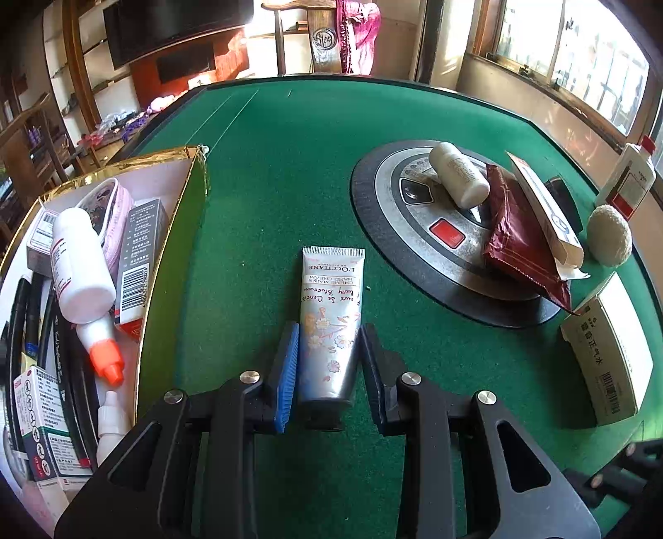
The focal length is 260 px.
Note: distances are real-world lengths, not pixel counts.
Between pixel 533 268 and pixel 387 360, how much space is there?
0.13 metres

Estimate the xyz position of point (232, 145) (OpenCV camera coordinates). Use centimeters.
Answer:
(-10.4, -13.5, 23.8)

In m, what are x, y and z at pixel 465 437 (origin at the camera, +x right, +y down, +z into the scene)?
(0.043, 0.053, 0.060)

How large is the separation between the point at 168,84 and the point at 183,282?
2.34 metres

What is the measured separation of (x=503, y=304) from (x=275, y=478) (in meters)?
0.17

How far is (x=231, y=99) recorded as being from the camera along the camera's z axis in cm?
34.5

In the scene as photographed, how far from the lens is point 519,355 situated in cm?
11.9

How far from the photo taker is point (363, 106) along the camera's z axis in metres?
0.31

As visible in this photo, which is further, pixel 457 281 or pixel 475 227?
pixel 475 227

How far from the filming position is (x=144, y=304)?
10.0cm

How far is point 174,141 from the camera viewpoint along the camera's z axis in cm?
25.8

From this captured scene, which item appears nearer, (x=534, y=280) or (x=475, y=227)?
(x=534, y=280)

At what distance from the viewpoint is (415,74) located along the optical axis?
4.390ft

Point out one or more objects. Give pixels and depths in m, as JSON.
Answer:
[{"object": "round console", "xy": [414, 232], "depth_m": 0.169}, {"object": "green desk", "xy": [290, 174], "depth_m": 0.205}, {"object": "hand cream tube", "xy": [330, 319], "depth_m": 0.117}, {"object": "box", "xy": [174, 265], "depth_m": 0.119}]

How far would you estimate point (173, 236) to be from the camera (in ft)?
0.38

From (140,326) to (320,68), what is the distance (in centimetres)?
108.0

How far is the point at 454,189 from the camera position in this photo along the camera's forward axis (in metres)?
0.18

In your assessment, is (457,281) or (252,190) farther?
(252,190)
